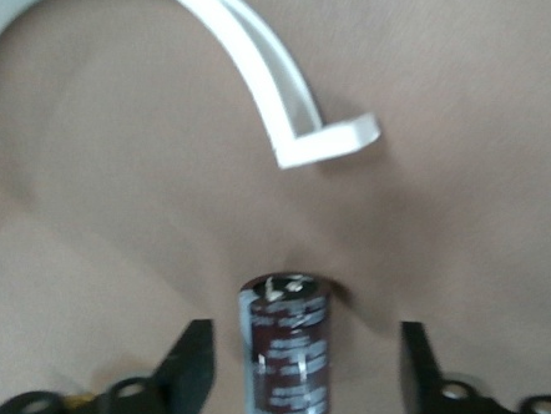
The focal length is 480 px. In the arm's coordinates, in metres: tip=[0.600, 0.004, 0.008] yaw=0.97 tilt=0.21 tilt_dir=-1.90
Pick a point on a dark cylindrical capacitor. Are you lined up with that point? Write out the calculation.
Dark cylindrical capacitor: pixel (286, 303)
Going straight down, the gripper lands at: (305, 360)
Error right in the picture: about -0.003 m
Error up in the picture: about 0.024 m
Picture right, in the arm's axes = (cos(yaw), sin(yaw)) = (cos(0.97), sin(0.97)) = (0.565, 0.825)
Picture up, in the arm's axes = (-sin(yaw), cos(yaw)) = (-0.825, 0.565)
Move = error right * picture right + error up * picture up = -0.003 * (0.565, 0.825) + 0.024 * (-0.825, 0.565) = (-0.021, 0.011) m
Goal = tip + move = (0.600, 0.004) + (-0.021, 0.011) = (0.579, 0.015) m
Length of the move = sqrt((-0.021)^2 + 0.011^2) = 0.024 m
Lined up (within 0.02 m)? 0.024 >= 0.02, so no
